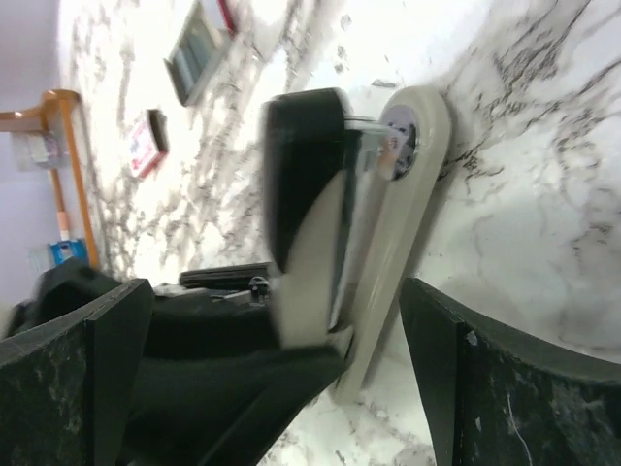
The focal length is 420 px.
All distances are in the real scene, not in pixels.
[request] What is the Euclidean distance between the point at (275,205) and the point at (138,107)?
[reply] Roughly 310 mm
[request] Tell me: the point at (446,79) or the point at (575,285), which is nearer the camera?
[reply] The point at (575,285)
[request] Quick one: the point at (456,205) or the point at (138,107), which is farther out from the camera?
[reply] The point at (138,107)
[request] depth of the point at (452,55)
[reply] Roughly 154 mm
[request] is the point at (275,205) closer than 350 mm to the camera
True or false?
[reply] True
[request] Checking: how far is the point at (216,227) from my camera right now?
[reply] Roughly 311 mm
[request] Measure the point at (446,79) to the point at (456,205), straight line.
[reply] Roughly 47 mm
